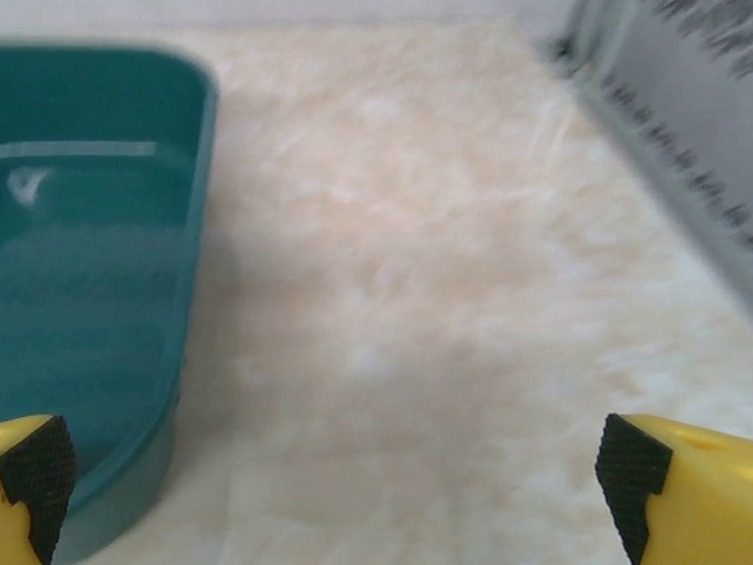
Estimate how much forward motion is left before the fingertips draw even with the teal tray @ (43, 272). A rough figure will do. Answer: 6 inches
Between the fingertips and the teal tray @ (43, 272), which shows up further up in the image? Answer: The teal tray @ (43, 272)
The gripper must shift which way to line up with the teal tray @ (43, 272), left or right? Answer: Left
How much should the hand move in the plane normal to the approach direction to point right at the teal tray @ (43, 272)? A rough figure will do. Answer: Left by 5 inches / down by 2 inches
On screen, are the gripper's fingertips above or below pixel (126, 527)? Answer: Above
